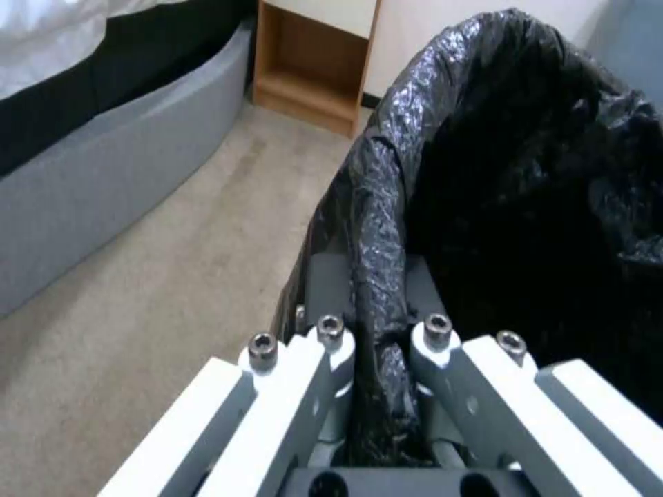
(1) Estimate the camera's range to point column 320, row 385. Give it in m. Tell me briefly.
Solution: From where the picture was taken, point column 320, row 385 is about 0.081 meters away.
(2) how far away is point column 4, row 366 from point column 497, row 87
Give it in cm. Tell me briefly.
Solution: The real-world distance between point column 497, row 87 and point column 4, row 366 is approximately 68.3 centimeters.
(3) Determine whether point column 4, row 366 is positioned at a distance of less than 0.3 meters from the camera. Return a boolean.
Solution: False
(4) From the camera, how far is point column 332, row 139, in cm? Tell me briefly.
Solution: The estimated depth of point column 332, row 139 from the camera is 125.1 centimeters.
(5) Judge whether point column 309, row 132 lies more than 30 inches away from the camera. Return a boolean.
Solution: True
